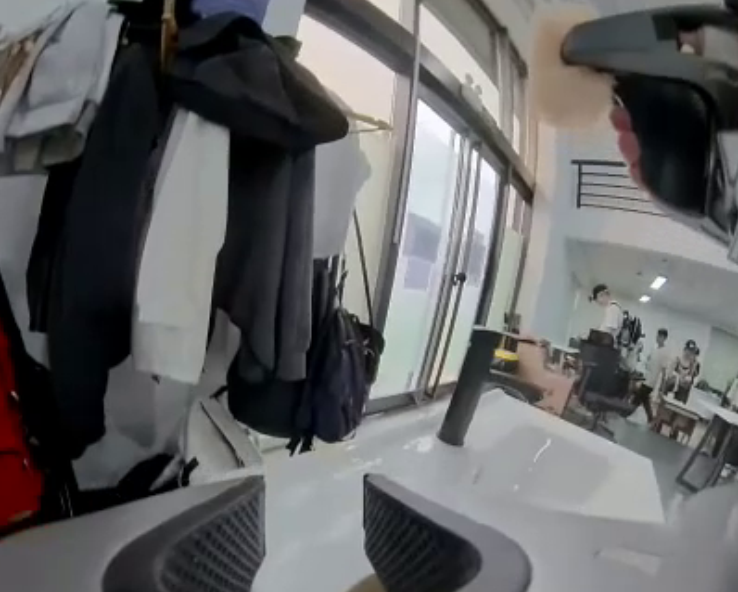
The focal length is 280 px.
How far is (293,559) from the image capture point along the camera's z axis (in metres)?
0.145

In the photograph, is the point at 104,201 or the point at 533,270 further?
the point at 533,270

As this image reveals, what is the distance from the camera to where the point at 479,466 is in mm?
356

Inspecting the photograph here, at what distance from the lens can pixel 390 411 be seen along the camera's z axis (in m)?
2.271

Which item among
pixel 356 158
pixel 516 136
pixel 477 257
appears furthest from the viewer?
pixel 516 136

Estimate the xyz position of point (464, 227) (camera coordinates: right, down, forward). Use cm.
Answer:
(85.1, -61.5, 251.1)

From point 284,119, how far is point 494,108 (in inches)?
135.01

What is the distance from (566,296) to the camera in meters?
4.674

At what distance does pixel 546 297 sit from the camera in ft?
12.802

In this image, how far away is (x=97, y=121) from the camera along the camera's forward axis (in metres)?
0.280

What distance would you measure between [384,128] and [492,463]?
0.790 meters

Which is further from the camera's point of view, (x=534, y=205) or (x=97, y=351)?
(x=534, y=205)

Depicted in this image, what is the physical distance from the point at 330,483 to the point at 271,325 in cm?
37.5

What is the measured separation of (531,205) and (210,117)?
436.8 cm

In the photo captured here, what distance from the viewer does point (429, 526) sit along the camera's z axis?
0.192 feet

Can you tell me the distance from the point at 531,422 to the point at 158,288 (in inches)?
29.39

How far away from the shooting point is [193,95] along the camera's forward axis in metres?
0.348

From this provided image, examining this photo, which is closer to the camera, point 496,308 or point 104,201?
point 104,201

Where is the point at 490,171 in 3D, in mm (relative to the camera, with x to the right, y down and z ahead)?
(1299, -1318, 2884)

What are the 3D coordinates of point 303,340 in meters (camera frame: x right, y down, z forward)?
(-0.140, 0.094, 0.579)

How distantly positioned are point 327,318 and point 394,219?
1.178m

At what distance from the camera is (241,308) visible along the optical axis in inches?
22.29

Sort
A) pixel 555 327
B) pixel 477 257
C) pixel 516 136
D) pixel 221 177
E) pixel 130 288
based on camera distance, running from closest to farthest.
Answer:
pixel 130 288 < pixel 221 177 < pixel 477 257 < pixel 516 136 < pixel 555 327
